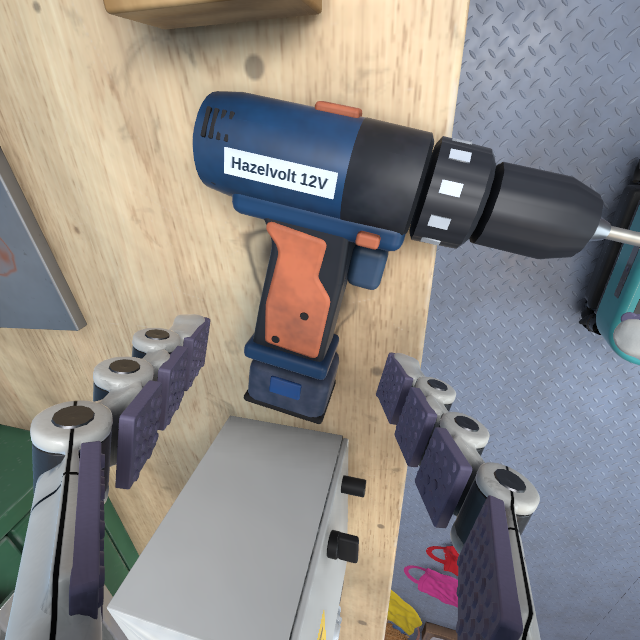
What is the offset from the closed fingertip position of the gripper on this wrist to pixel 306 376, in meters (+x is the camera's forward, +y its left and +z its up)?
(0.096, 0.000, -0.016)

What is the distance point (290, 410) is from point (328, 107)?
18.6 centimetres

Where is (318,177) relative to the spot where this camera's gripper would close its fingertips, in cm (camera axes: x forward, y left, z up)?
(2.1, -0.8, 8.7)

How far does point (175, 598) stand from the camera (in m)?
0.218

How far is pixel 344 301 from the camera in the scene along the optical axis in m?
0.255

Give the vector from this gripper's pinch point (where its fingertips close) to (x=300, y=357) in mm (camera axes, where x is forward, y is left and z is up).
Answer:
(89, 4, -3)

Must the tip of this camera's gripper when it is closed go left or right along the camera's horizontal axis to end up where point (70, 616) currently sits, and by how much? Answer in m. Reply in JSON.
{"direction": "left", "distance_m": 0.026}

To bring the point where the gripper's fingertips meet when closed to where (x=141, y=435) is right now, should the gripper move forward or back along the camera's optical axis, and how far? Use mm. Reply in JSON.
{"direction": "back", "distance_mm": 58}

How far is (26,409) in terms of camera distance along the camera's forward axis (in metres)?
0.440

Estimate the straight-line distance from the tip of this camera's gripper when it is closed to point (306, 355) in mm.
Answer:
86

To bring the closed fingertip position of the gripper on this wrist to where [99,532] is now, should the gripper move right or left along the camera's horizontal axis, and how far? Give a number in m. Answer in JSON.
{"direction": "left", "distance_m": 0.027}

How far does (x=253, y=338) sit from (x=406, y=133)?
0.492ft

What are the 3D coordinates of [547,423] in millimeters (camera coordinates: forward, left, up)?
(1322, -825, -375)

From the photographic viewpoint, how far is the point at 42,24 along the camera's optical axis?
215mm

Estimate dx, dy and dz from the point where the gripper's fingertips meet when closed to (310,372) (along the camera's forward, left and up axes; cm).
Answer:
(8.8, -0.3, -1.2)

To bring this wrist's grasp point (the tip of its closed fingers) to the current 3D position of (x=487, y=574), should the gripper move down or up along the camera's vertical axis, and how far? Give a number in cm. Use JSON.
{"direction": "down", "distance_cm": 2.8}

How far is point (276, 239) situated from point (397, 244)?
6.5 cm

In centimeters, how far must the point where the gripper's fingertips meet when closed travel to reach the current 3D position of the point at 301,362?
8.8

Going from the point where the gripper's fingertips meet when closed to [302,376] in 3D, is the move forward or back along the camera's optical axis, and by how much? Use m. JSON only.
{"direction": "forward", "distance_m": 0.095}

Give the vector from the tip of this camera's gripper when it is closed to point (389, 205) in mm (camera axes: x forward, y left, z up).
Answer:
(20, -41, 74)
